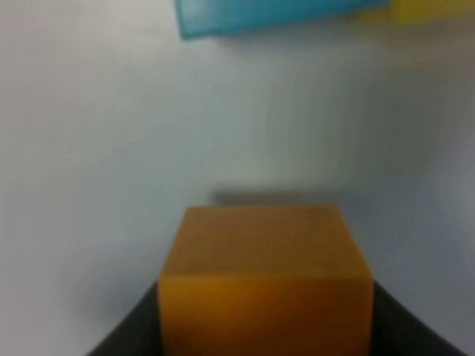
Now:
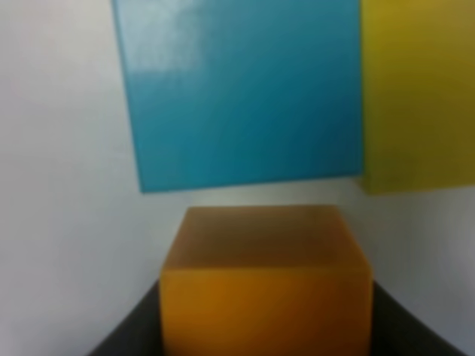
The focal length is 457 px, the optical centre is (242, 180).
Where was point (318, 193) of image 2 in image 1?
[344, 61]
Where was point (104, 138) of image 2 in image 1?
[139, 20]
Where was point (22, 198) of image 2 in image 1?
[71, 84]
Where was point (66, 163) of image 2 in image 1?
[107, 47]
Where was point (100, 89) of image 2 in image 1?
out of view
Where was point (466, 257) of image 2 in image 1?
out of view
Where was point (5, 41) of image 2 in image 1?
out of view
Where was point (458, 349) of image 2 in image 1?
on the gripper
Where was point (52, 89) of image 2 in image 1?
out of view
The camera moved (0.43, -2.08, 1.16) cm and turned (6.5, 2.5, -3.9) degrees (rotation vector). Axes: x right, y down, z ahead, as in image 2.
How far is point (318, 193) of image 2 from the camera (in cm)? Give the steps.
Match in image 1: (344, 61)
Lens distortion: small
With the camera's turn undone = (344, 61) rotated by (-6.5, -2.5, 3.9) degrees = (327, 122)
Parallax in y = 122 - 193 = -71 px
Pixels from centre = 122 - 180 = -58 px
Depth = (focal length * move down - pixels from centre * move ahead) / parallax = (457 * (-2.08) - (-58) * 1.16) / (-71) = (-950.56 - (-67.28)) / (-71) = -883.28 / (-71) = 12.4 cm
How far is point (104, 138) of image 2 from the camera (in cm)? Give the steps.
Match in image 1: (139, 20)
Lens distortion: small
With the camera's turn undone = (139, 20) rotated by (-6.5, -2.5, 3.9) degrees = (131, 68)
Parallax in y = 68 - 138 = -70 px
Pixels from centre = 68 - 180 = -112 px
Depth = (focal length * move down - pixels from centre * move ahead) / parallax = (457 * (-2.08) - (-112) * 1.16) / (-70) = (-950.56 - (-129.92)) / (-70) = -820.64 / (-70) = 11.7 cm
